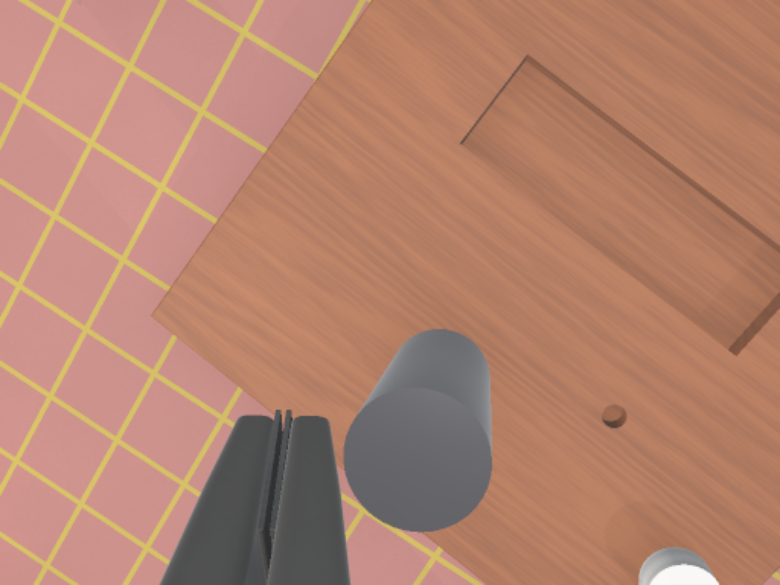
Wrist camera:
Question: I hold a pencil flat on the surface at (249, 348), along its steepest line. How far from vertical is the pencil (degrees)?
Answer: Roughly 90 deg

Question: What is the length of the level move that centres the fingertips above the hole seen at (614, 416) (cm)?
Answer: Roughly 5.7cm

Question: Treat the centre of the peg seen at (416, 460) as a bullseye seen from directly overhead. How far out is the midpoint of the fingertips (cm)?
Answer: Roughly 1.7cm

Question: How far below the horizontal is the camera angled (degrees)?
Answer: Roughly 80 deg

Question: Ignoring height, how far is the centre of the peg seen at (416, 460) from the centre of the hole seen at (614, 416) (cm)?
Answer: Roughly 4.0cm

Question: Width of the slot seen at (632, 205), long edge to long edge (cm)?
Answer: Roughly 2.4cm

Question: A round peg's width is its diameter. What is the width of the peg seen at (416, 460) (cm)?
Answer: Roughly 2.3cm

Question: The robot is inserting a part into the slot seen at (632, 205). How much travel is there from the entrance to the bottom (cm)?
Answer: Roughly 0.6cm

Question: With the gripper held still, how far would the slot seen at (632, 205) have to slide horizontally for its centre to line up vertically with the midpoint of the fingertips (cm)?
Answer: Roughly 6.5cm

